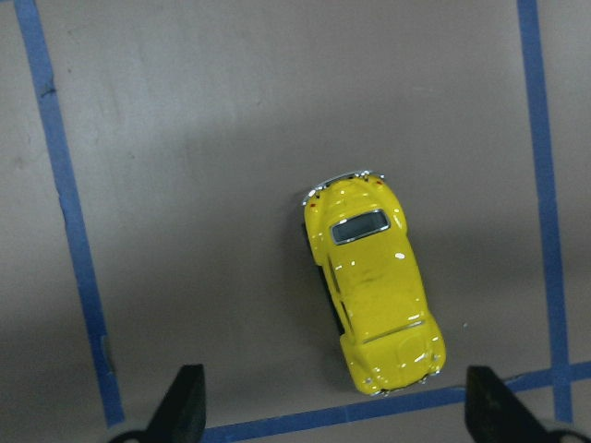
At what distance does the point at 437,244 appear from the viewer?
21.9 centimetres

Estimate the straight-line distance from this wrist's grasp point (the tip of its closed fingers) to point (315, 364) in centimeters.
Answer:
6.5

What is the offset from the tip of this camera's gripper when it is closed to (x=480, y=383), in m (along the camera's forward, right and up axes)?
(-0.028, 0.045, 0.008)

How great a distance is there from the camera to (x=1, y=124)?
204 mm

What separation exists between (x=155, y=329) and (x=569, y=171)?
22.6cm

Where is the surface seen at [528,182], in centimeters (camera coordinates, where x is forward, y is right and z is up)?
(21.7, 11.6, 2.0)

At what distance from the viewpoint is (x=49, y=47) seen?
0.660 feet

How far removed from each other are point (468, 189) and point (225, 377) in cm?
15.8

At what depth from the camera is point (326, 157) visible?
21.1cm

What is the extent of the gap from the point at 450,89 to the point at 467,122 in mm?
18

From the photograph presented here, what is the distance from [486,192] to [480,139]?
0.087 ft

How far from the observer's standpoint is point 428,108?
21.1cm

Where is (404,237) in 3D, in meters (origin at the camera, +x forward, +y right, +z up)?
(0.202, 0.050, -0.008)

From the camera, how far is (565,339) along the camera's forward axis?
0.228m

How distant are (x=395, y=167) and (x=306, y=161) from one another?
0.045 meters

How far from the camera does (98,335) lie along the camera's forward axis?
0.716 ft

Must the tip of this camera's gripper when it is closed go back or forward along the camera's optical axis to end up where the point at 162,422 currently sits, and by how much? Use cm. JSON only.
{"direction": "back", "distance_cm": 4.9}

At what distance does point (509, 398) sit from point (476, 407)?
0.057ft

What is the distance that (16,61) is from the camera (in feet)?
0.659

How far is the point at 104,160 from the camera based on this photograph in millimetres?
208

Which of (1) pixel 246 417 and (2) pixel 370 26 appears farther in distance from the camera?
(1) pixel 246 417

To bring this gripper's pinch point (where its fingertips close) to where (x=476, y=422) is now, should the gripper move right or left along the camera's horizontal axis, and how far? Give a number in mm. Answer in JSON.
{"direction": "right", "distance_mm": 45}

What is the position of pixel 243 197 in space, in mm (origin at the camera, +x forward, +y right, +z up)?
(212, -28, 11)
